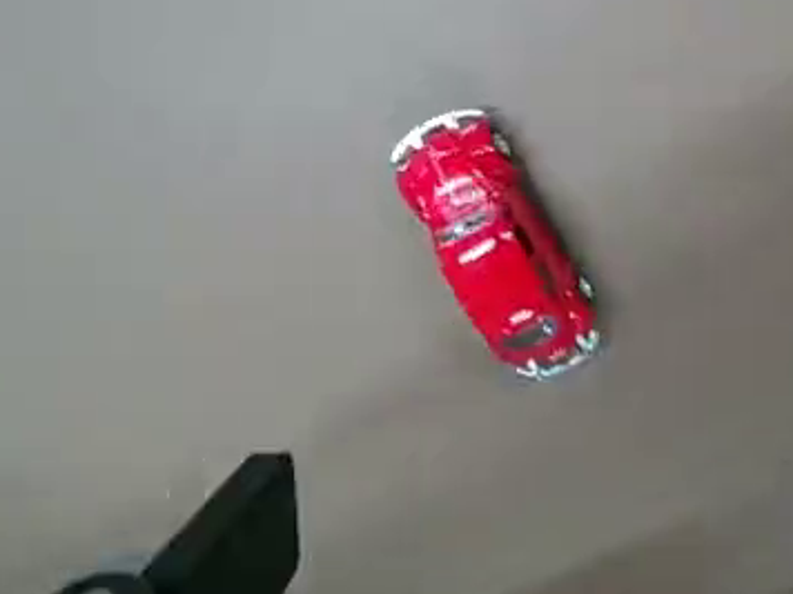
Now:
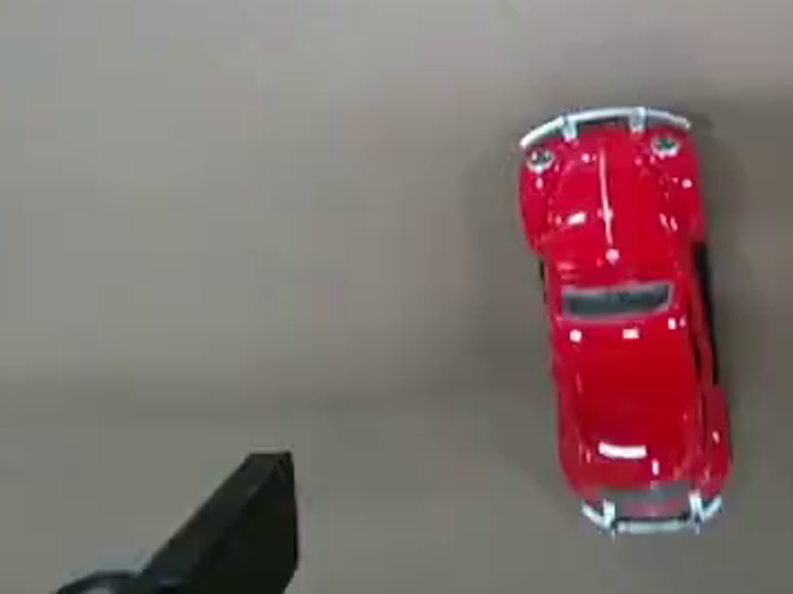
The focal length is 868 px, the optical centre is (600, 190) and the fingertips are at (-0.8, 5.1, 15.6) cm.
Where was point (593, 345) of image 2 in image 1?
[464, 258]
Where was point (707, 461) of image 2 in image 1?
[572, 310]
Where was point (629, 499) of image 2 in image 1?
[529, 349]
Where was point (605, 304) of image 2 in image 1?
[461, 231]
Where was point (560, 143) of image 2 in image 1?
[414, 152]
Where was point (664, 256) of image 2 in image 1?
[486, 190]
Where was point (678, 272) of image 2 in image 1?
[496, 198]
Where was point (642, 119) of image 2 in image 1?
[455, 118]
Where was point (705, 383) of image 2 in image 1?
[541, 258]
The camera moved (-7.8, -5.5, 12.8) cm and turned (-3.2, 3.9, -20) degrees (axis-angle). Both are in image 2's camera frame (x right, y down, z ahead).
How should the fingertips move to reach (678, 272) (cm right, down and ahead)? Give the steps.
Same point in image 1: (496, 198)
Lens distortion: small
Without the rotation = (496, 198) rotated by (3.2, -3.9, 20) degrees = (448, 103)
Disparity in x = 448 - 678 = -230 px
Pixels from centre = 448 - 600 = -152 px
Depth = (focal length * move right - pixels from centre * move ahead) / disparity = (868 * (-7.8) - (-152) * 12.8) / (-230) = (-6770.4 - (-1945.6)) / (-230) = -4824.8 / (-230) = 21.0 cm
Right of the camera = (x - centre x) * depth / focal length = (678 - 600) * 21.0 / 868 = 1.9 cm
Down from the camera = (y - centre y) * depth / focal length = (272 - 190) * 21.0 / 868 = 2.0 cm
From the fingertips = (right, down, depth) - fingertips = (1.9, 2.0, 21.0) - (-0.8, 5.1, 15.6) = (2.7, -3.1, 5.4) cm
Would the fingertips close on that exact spot? no
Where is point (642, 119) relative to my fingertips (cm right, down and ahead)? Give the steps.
Same point in image 1: (455, 118)
Lens distortion: small
Without the rotation = (455, 118) rotated by (3.2, -3.9, 20) degrees = (436, 12)
Disparity in x = 436 - 642 = -206 px
Pixels from centre = 436 - 600 = -164 px
Depth = (focal length * move right - pixels from centre * move ahead) / disparity = (868 * (-7.8) - (-164) * 12.8) / (-206) = (-6770.4 - (-2099.2)) / (-206) = -4671.2 / (-206) = 22.7 cm
Right of the camera = (x - centre x) * depth / focal length = (642 - 600) * 22.7 / 868 = 1.1 cm
Down from the camera = (y - centre y) * depth / focal length = (119 - 190) * 22.7 / 868 = -1.9 cm
From the fingertips = (right, down, depth) - fingertips = (1.1, -1.9, 22.7) - (-0.8, 5.1, 15.6) = (1.9, -7.0, 7.1) cm
Would the fingertips close on that exact spot? no
